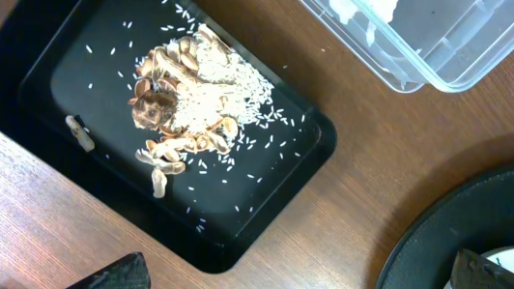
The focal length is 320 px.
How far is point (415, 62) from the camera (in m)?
0.210
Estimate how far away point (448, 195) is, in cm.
33.9
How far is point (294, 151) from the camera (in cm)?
32.0
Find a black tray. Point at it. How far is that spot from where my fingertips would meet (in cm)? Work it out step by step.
Where the fingertips would meet: at (300, 267), depth ≈ 9.5 cm
Black tray: at (45, 70), depth ≈ 28.9 cm
Forward = object depth - fingertip depth = 28.9 - 9.5 = 19.4 cm
Right of the fingertips ≈ -23.9 cm
Down from the fingertips ≈ -11.4 cm
Straight-line distance = sqrt(forward^2 + right^2 + down^2) = sqrt(19.4^2 + (-23.9)^2 + (-11.4)^2) = 32.8 cm
